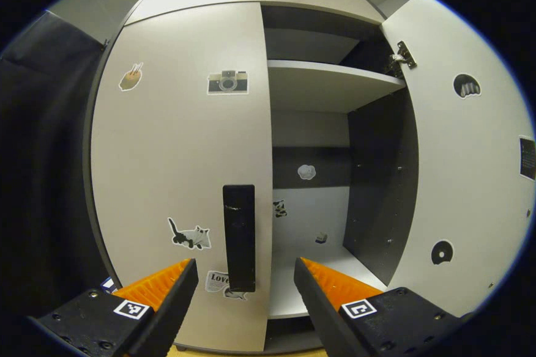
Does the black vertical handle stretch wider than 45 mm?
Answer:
no
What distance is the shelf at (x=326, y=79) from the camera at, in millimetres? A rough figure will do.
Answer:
268 mm
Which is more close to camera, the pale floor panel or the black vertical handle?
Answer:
the black vertical handle
